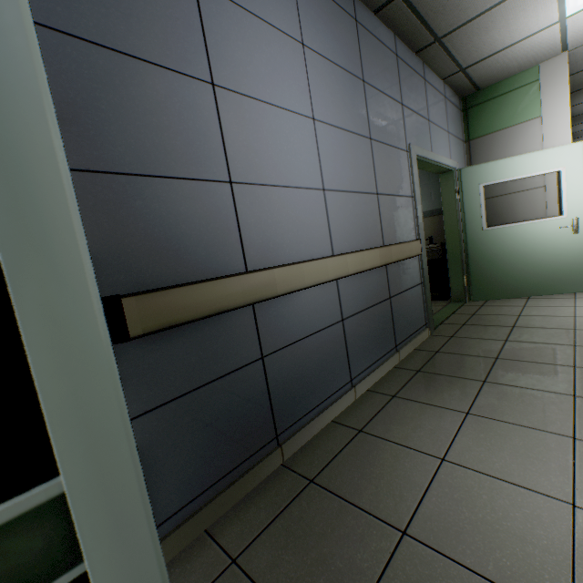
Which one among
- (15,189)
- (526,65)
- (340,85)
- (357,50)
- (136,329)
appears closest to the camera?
(15,189)

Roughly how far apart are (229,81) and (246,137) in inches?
11.0

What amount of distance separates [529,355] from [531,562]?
6.58 feet

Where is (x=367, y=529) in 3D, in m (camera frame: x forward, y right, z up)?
(1.24, 0.32, -1.01)

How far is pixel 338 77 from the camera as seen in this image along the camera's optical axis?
2.29 m

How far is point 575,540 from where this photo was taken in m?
1.07

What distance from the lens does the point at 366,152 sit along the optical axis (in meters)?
2.57

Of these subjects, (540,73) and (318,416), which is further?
(540,73)

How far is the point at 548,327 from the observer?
123 inches

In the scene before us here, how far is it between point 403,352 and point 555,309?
235 cm

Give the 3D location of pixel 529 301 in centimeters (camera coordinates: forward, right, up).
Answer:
(421, 344, -14)

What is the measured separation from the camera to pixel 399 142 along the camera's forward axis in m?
3.06

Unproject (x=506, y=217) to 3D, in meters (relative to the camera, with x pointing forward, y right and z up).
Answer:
(4.75, 3.50, 1.21)

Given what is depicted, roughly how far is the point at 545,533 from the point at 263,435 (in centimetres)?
125

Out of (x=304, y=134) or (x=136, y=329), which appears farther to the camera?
(x=304, y=134)

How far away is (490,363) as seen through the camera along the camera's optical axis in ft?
8.26

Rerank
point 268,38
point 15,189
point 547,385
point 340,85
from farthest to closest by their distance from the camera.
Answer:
point 340,85 > point 547,385 > point 268,38 > point 15,189

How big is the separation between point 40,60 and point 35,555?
1.90 feet

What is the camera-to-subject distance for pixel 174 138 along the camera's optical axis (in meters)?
1.33

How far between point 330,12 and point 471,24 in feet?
6.38

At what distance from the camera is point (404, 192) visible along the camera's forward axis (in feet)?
10.3

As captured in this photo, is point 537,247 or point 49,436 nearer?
point 49,436

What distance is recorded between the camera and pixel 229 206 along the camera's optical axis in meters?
1.53
